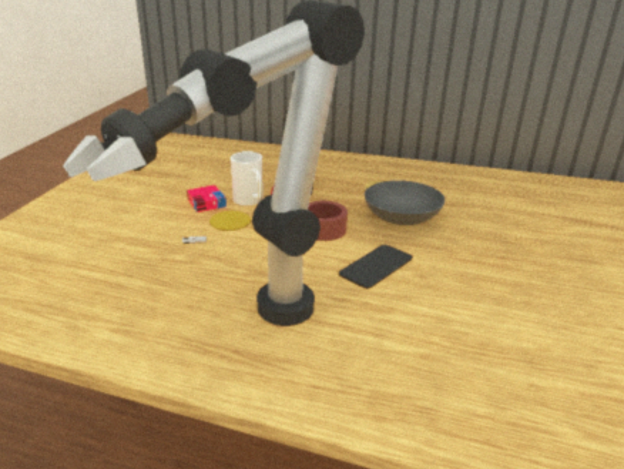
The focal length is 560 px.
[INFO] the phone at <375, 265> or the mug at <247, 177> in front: the phone
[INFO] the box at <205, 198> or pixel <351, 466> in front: the box at <205, 198>
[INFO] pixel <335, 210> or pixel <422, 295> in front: pixel <422, 295>
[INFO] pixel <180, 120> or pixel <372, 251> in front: pixel <180, 120>
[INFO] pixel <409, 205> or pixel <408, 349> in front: pixel <408, 349>
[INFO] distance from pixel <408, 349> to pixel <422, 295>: 15.9 cm
